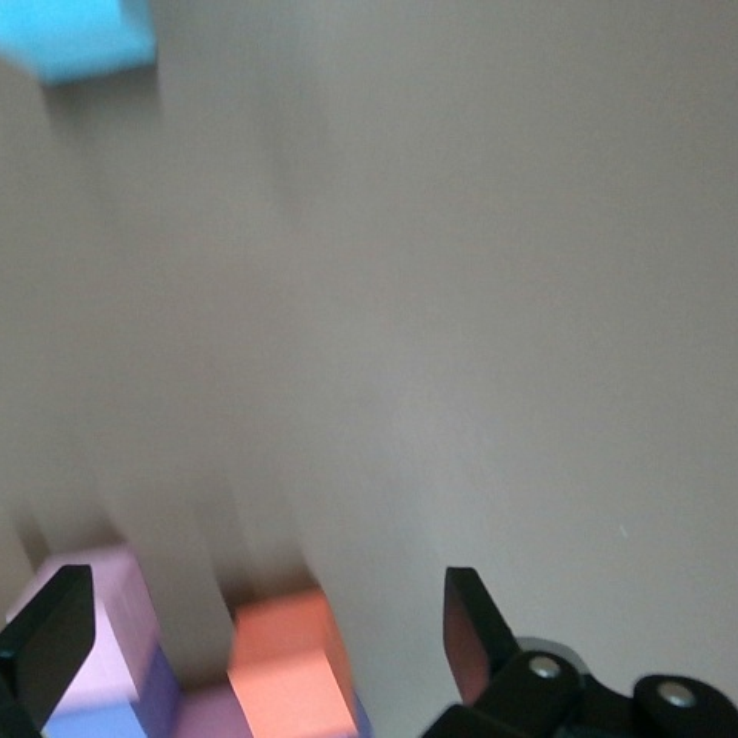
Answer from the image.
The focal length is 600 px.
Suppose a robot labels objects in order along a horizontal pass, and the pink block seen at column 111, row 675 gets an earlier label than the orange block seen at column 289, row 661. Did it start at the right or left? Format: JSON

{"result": "left"}

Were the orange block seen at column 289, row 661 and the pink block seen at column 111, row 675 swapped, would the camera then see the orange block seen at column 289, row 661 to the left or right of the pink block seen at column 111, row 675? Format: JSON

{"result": "left"}

